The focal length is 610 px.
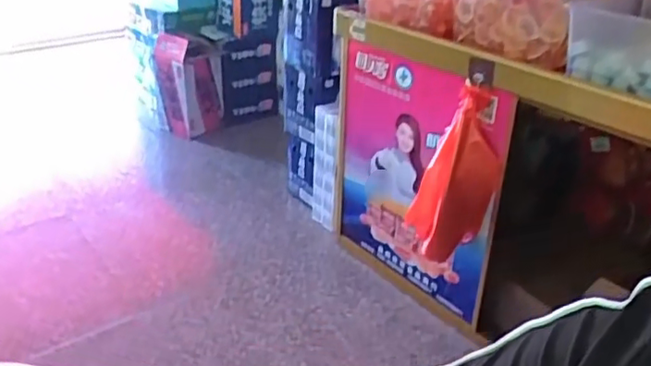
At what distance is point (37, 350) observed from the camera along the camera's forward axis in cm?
155.3

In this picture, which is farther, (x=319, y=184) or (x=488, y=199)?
(x=319, y=184)

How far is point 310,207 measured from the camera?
7.523 ft

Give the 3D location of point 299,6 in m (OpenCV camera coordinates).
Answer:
(-0.085, -0.570, 1.971)

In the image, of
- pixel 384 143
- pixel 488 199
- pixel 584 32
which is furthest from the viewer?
pixel 384 143

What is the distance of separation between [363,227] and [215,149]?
3.652 feet

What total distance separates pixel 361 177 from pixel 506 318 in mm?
616

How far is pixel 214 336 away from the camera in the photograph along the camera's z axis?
1603 mm

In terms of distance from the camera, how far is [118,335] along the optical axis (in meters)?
1.580

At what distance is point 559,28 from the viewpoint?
1.404m

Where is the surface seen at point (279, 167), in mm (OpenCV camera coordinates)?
(-190, -63, 2525)

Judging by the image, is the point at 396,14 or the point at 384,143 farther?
the point at 384,143

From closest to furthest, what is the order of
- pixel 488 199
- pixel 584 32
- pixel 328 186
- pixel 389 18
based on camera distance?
pixel 584 32 → pixel 488 199 → pixel 389 18 → pixel 328 186

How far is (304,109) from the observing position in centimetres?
208.5

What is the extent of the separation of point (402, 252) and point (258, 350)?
54.6cm

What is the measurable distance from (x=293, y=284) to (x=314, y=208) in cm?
52.6

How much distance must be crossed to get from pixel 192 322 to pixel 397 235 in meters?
0.649

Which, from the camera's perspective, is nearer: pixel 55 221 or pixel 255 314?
pixel 255 314

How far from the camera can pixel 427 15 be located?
1623 millimetres

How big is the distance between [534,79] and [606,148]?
32.28 inches

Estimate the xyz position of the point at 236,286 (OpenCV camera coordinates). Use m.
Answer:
(-0.268, 0.313, 1.832)

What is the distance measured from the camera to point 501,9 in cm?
141.8

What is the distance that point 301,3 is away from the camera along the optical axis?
6.447 ft
